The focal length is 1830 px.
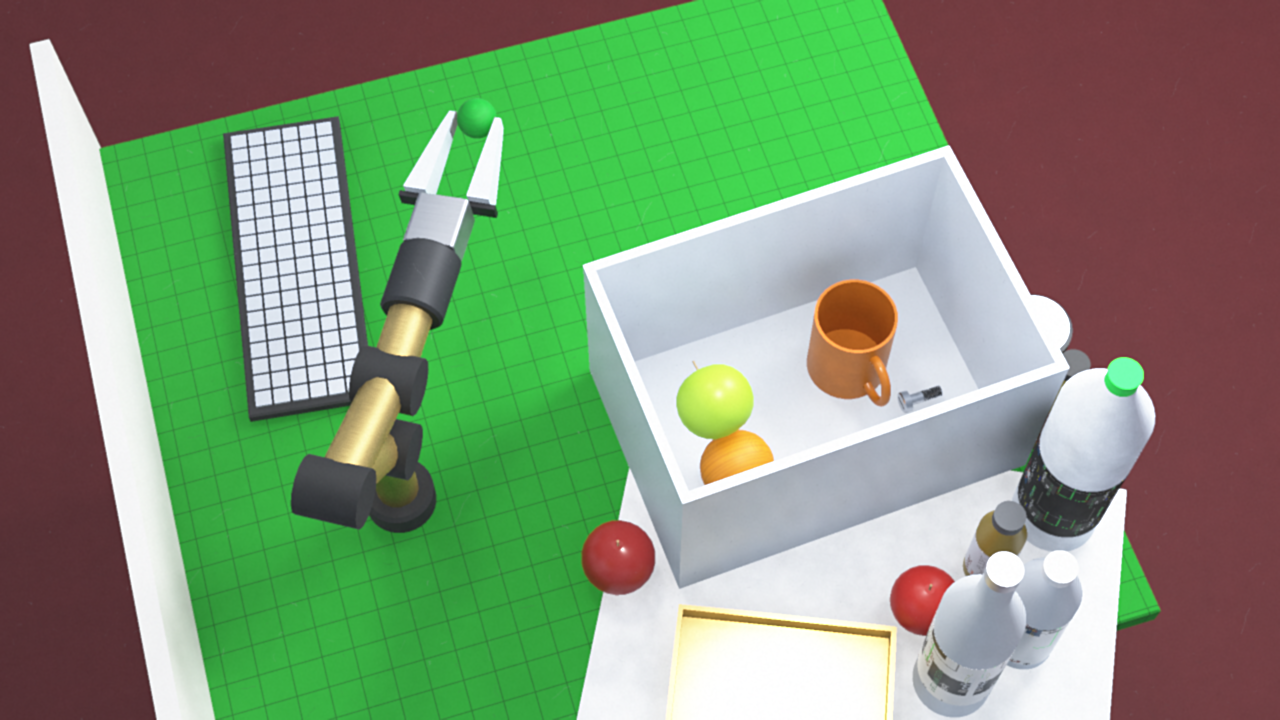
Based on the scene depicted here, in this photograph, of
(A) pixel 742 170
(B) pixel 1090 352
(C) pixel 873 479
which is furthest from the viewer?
(B) pixel 1090 352

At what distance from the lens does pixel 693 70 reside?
6.907 ft

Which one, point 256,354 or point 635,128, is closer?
point 256,354

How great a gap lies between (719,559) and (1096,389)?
15.98 inches

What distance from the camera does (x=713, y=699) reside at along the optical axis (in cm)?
176.4

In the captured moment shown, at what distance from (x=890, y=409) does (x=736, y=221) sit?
0.29m

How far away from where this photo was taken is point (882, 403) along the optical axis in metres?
1.85

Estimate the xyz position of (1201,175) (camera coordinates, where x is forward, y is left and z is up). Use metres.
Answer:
(3.027, -0.927, 0.304)

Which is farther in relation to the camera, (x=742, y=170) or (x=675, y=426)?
(x=742, y=170)

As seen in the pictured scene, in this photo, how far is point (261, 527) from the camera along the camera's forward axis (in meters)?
1.85

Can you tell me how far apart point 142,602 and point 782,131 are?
2.901 ft

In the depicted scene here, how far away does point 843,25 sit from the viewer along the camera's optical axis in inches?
83.99

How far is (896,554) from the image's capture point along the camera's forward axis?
183.4cm

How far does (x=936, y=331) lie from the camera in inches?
76.58

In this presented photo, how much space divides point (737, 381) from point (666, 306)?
4.74 inches

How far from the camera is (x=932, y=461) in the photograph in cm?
176.6

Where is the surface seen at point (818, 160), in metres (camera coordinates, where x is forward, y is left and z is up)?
(2.048, -0.199, 0.223)
